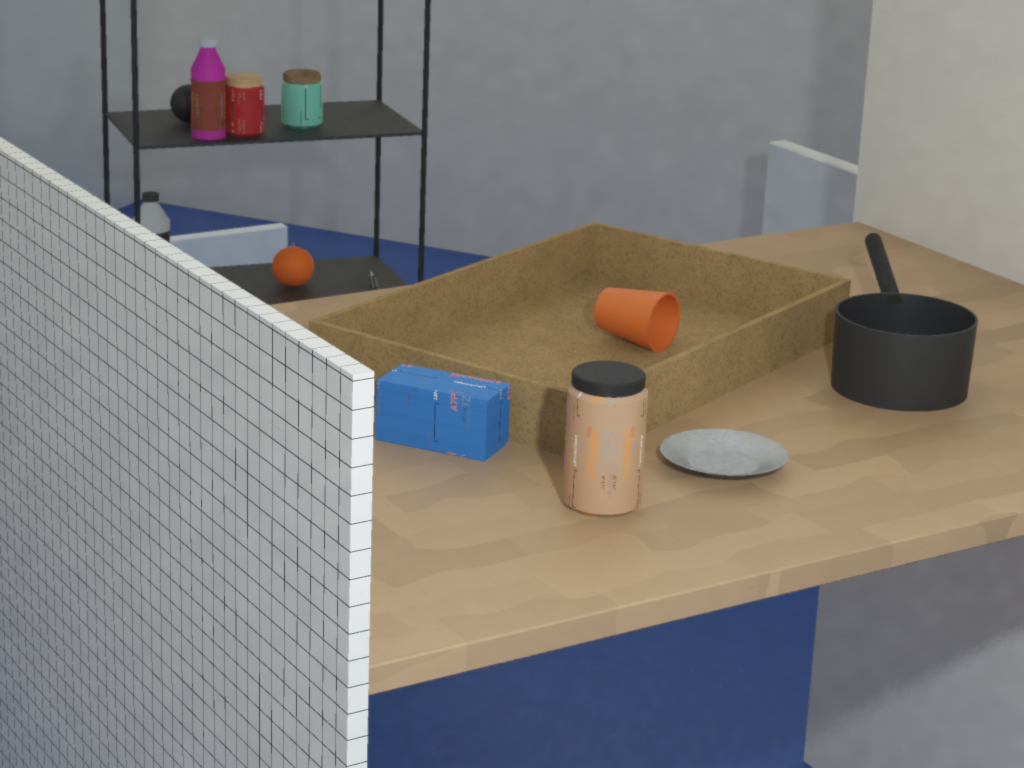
What distance is the box at (443,412) from the camera at?
[a] 1.46 metres
[b] 2.47 metres
[c] 4.17 metres
[d] 0.87 metres
b
Which has the lower depth value, the cup at (639,316) or the jar at (605,438)?
[a] the cup
[b] the jar
b
Of the point at (818,555) and the pot at (901,358), which sits deeper in the scene?
[a] the pot at (901,358)
[b] the point at (818,555)
a
Okay, how far behind the point at (462,276) does the point at (905,219) sit?
[a] 0.14 metres
[b] 0.26 metres
[c] 0.92 metres
[d] 0.49 metres
d
Can you tell me which is farther away, the point at (667,611) or the point at (458,380)?
[a] the point at (458,380)
[b] the point at (667,611)
a
What's the distance to the point at (465,327) from the camera position?
[a] 2.90 metres
[b] 1.38 metres
[c] 6.09 metres
a
Depth estimate for the point at (925,330), please.
[a] 6.01 metres
[b] 12.92 metres
[c] 2.80 metres
c
